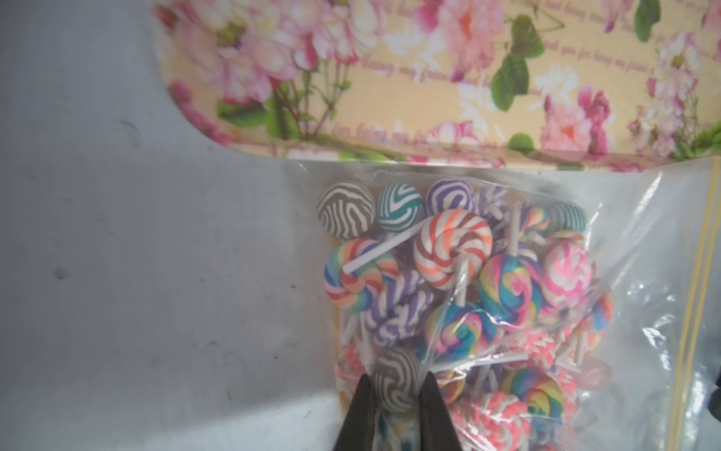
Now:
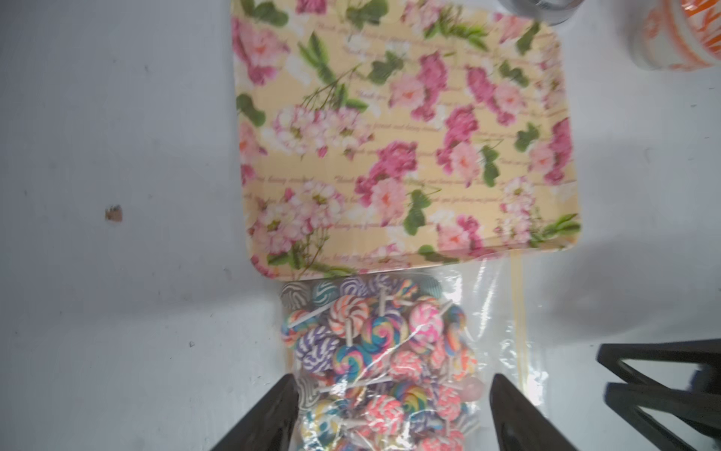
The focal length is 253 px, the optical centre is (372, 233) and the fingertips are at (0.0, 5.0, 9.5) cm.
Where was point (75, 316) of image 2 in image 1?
out of view
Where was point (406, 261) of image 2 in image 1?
[493, 154]
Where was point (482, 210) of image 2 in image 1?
[620, 84]
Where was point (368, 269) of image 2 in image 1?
[427, 157]
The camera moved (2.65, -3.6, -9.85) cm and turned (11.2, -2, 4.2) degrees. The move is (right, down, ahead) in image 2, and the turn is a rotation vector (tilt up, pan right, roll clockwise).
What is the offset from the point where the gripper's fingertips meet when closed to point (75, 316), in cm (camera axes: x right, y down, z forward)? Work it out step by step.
Match in image 1: out of view, so can't triangulate
Depth: about 16.4 cm
Right of the camera: about -19.4 cm
Down from the camera: about 5.0 cm
Offset = (right, down, depth) - fingertips = (-19.4, 5.0, 16.4) - (0.0, 5.0, 9.5) = (-19.4, 0.0, 6.9) cm
Between the fingers? no
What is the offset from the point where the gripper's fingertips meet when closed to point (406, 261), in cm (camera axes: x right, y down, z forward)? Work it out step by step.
Match in image 1: (493, 154)
Lens distortion: small
Without the rotation = (493, 154) rotated by (-11.2, 2, -4.2) degrees = (494, 196)
Parallax in x = 494 - 406 = 88 px
Pixels from centre = 494 - 372 = 122 px
Depth = (focal length * move right - pixels from centre * move ahead) / parallax = (253 * 2.65 - 122 * (-9.85)) / 88 = (670.45 - (-1201.7)) / 88 = 1872.15 / 88 = 21.3 cm
Right of the camera: about 2.8 cm
Down from the camera: about 2.2 cm
Offset = (right, down, depth) - fingertips = (2.8, 2.2, 21.3) - (0.0, 5.0, 9.5) = (2.8, -2.8, 11.8) cm
Between the fingers? no
